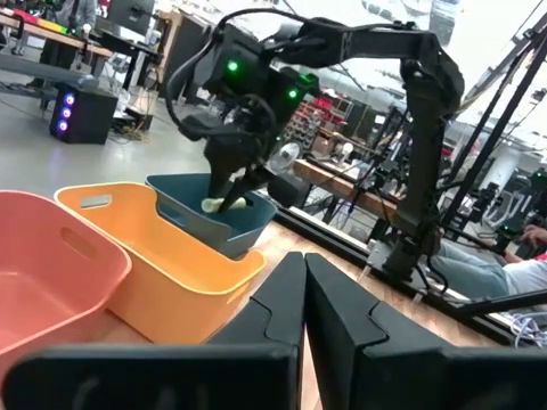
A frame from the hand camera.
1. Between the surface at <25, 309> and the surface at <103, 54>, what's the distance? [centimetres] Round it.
approx 361cm
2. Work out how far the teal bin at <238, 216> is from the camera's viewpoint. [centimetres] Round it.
Estimated at 64cm.
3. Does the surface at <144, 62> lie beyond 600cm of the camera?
no
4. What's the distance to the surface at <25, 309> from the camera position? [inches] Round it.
About 12in.
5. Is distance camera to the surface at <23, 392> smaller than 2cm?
no
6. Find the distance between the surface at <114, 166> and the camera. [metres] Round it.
Close to 3.18m.
